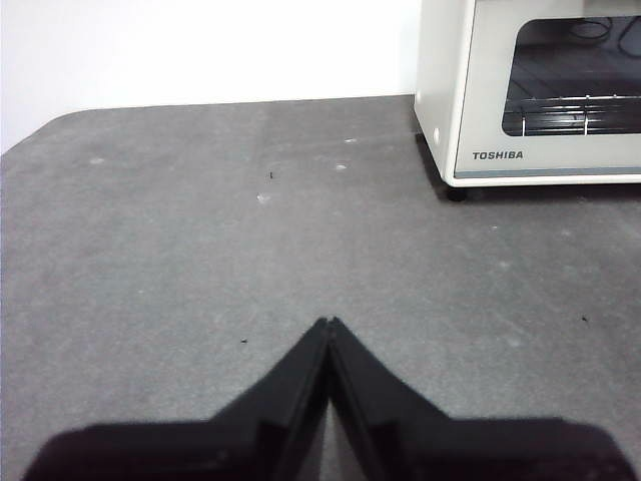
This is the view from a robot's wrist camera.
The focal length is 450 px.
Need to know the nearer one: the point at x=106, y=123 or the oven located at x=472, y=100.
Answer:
That would be the oven located at x=472, y=100.
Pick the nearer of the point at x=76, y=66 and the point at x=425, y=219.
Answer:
Looks like the point at x=425, y=219.
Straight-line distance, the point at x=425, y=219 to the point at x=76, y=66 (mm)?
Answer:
Close to 580 mm.
